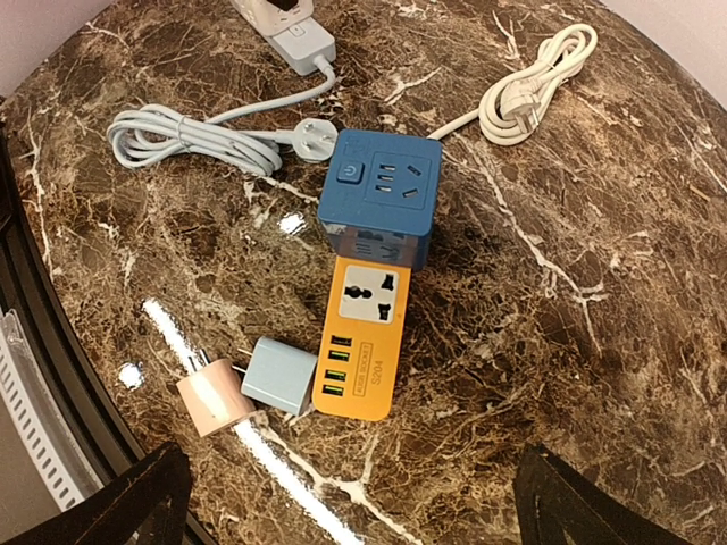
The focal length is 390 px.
For the white adapter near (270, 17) and the blue cube socket to be equally far from the camera by moving only the blue cube socket, should the blue cube socket go toward the camera or away from the camera?
=> Away from the camera
If the white adapter and the blue cube socket were lined up directly in front of the lens without changing how far each is from it, which would stay fully visible, the blue cube socket or the white adapter?
=> The blue cube socket
